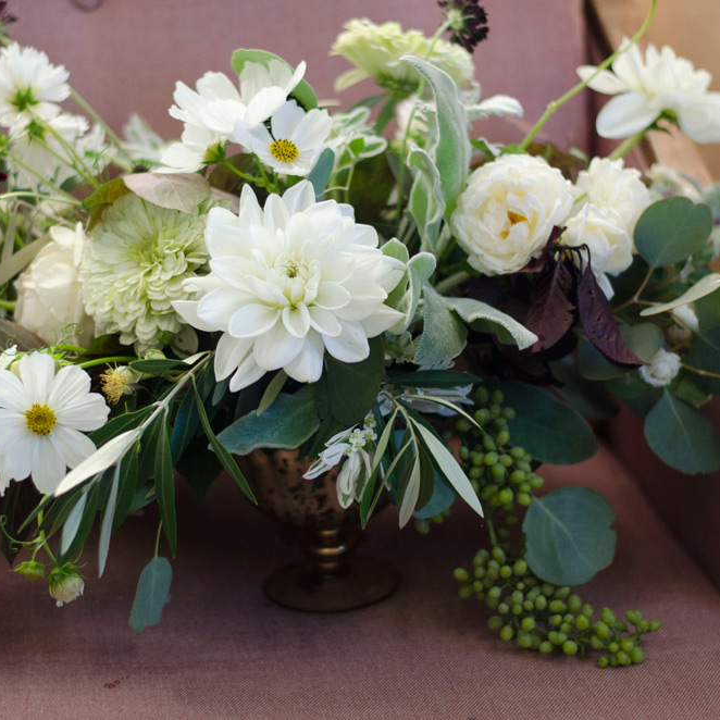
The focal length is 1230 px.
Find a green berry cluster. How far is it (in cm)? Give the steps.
Position in the image: (507, 563)
Edges: (461, 418), (598, 666)
Span in the image = √((598 - 461)² + (666 - 418)²) = 283 px
Real span ≈ 16.1 cm
Depth = focal length × real span / span in the image = 1230 × 16.1 / 283 = 70.0 cm
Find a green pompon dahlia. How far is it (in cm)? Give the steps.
Position in the image: (143, 272)
Edges: (137, 349), (148, 202)
Span in the image = √((148 - 137)² + (349 - 202)²) = 147 px
Real span ≈ 7.9 cm
Depth = focal length × real span / span in the image = 1230 × 7.9 / 147 = 66.1 cm
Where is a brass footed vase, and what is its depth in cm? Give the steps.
Position in the image: (318, 537)
Edges: (263, 448), (357, 607)
Span in the image = √((357 - 263)² + (607 - 448)²) = 185 px
Real span ≈ 11.4 cm
Depth = focal length × real span / span in the image = 1230 × 11.4 / 185 = 75.8 cm
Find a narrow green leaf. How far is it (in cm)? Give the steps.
Position in the image: (165, 485)
Edges: (161, 414), (172, 555)
Span in the image = √((172 - 161)² + (555 - 414)²) = 141 px
Real span ≈ 7.2 cm
Depth = focal length × real span / span in the image = 1230 × 7.2 / 141 = 62.8 cm
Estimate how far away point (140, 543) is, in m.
0.830
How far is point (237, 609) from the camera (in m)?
0.759
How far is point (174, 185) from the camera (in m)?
0.648
